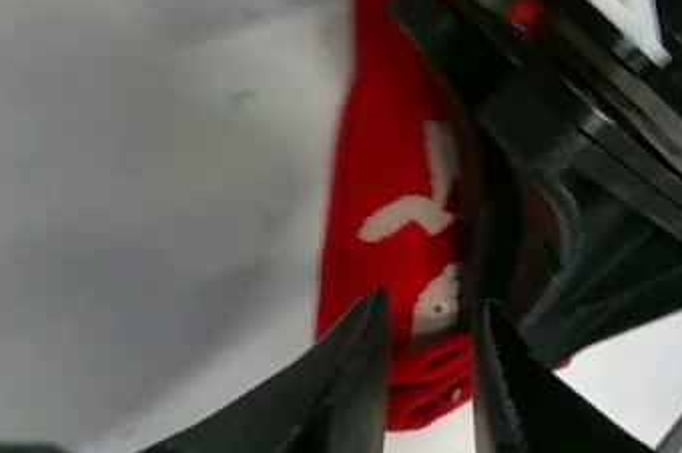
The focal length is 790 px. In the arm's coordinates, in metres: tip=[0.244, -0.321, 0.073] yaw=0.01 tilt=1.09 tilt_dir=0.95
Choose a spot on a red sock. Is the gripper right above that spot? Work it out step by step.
Red sock: pixel (394, 241)
Going straight down, the gripper lands at: (248, 279)
Error right in the picture ≈ 0.038 m
Error up in the picture ≈ 0.008 m
Picture right, in the arm's axes = (cos(yaw), sin(yaw)) = (cos(0.01), sin(0.01)) = (1.000, 0.010)
Picture up, in the arm's axes = (-sin(yaw), cos(yaw)) = (-0.010, 1.000)
Move = error right · picture right + error up · picture up = 0.038 · (1.000, 0.010) + 0.008 · (-0.010, 1.000) = (0.038, 0.008) m
New position = tip + move = (0.244, -0.321) + (0.038, 0.008) = (0.282, -0.313) m
Distance to move = √(0.038² + 0.008²) = 0.039 m
Lined up (within 0.02 m)? 0.039 ≥ 0.02, so no
